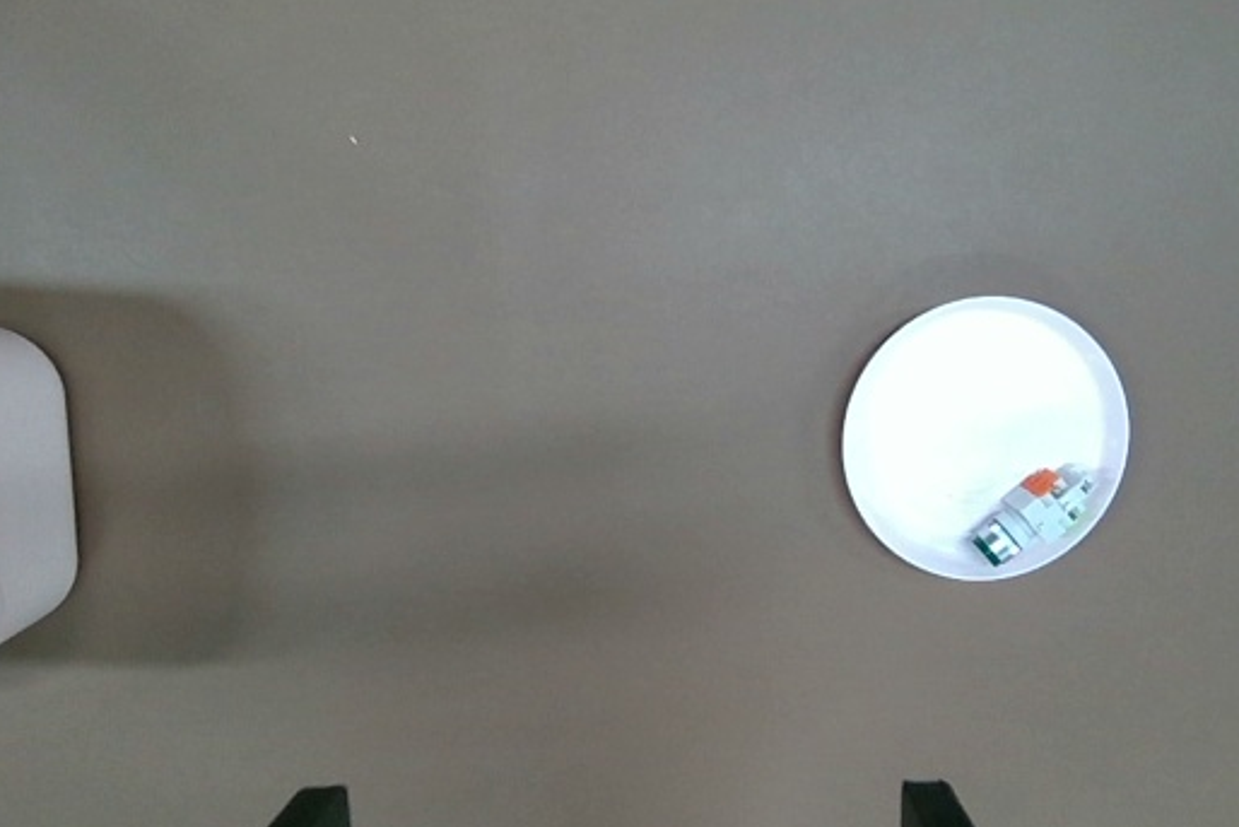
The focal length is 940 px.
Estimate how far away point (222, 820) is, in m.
0.663
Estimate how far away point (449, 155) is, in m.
0.585
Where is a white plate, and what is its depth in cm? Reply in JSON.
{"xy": [989, 391], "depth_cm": 60.7}
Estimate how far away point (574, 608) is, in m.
0.636
